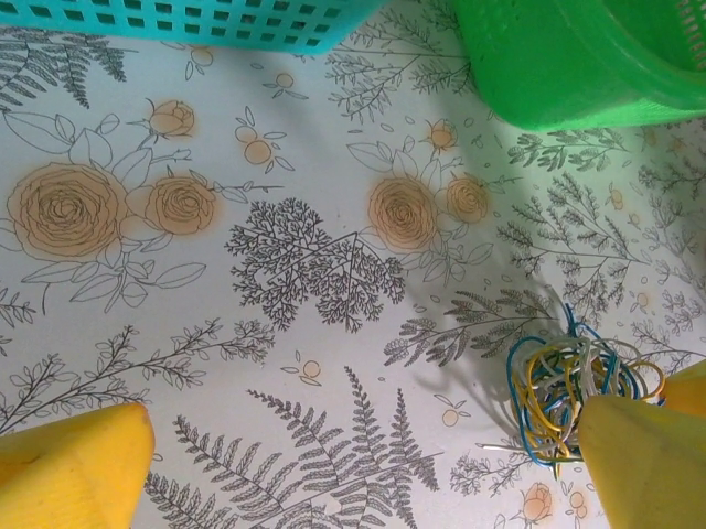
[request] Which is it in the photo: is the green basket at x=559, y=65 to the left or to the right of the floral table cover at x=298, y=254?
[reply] right
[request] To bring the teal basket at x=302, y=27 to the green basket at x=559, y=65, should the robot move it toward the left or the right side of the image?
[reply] right
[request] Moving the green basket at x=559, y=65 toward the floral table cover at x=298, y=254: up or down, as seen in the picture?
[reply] down
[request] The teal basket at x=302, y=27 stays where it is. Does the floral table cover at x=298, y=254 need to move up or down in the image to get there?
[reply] up
